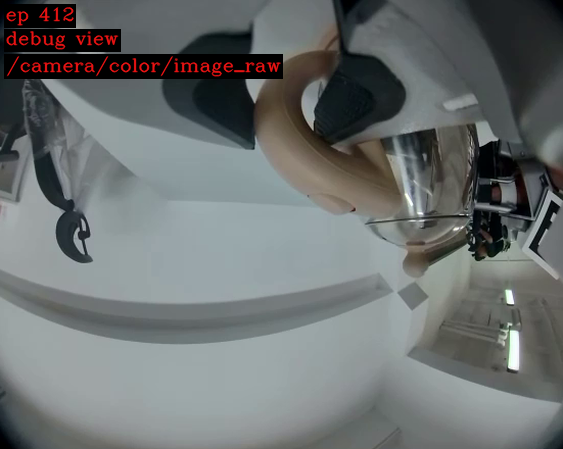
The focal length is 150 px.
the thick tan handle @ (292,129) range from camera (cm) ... 8.7
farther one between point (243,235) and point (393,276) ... point (393,276)
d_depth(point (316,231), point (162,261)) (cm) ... 35.3
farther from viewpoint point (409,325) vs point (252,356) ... point (409,325)
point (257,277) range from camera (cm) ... 87.7
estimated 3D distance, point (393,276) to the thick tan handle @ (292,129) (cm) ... 148.9
